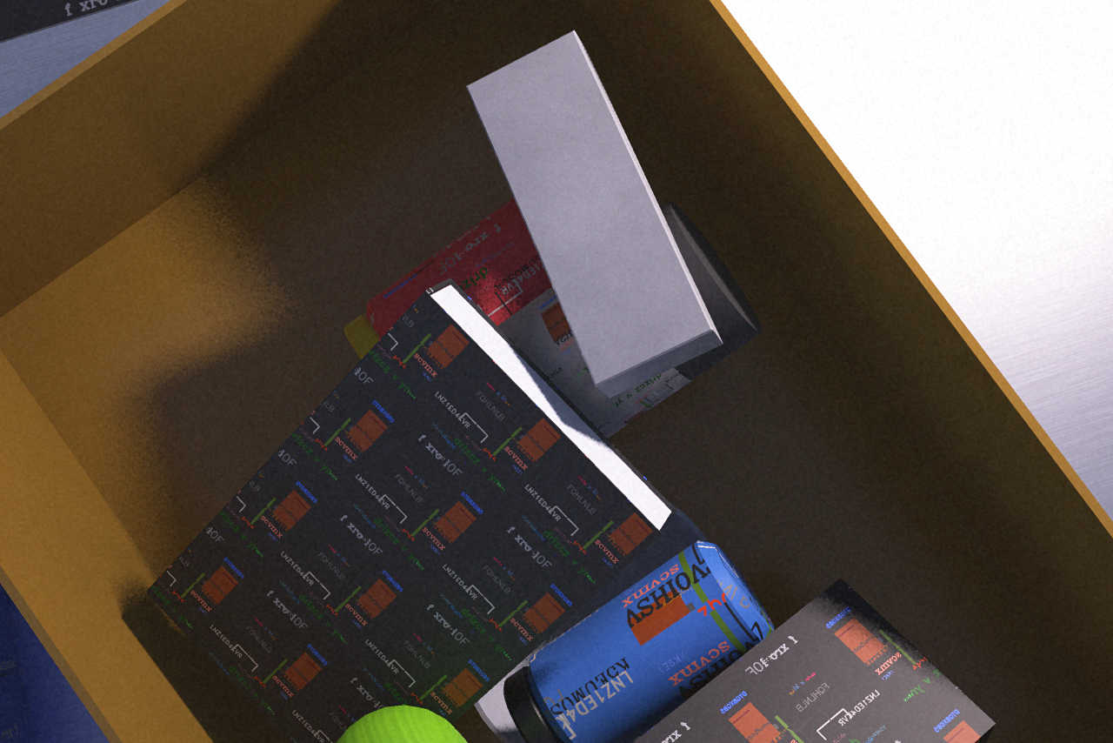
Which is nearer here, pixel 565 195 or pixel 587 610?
pixel 565 195

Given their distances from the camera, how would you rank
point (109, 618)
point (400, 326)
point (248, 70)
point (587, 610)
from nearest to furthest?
1. point (400, 326)
2. point (109, 618)
3. point (248, 70)
4. point (587, 610)

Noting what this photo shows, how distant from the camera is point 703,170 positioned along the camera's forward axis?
2.885 feet

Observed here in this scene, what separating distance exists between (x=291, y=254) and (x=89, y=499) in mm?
178

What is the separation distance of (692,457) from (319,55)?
307 mm

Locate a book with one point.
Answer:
(411, 532)

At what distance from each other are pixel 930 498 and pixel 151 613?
0.437 m

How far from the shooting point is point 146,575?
32.98 inches

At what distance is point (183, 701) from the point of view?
750 millimetres

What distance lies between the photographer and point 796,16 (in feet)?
2.921

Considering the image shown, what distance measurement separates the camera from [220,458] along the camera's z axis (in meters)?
0.864

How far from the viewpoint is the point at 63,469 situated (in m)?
0.827

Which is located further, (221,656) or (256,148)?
(256,148)

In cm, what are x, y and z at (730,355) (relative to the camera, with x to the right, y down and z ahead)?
(10.0, -0.9, 87.0)

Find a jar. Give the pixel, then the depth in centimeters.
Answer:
(639,652), 72.6 centimeters

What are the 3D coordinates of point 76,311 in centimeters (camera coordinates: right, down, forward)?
(-27.7, -3.4, 87.1)

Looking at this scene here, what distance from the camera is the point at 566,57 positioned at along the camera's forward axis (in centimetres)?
69.2

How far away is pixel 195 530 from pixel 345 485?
20.3 centimetres

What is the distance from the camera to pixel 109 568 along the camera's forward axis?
2.572 feet
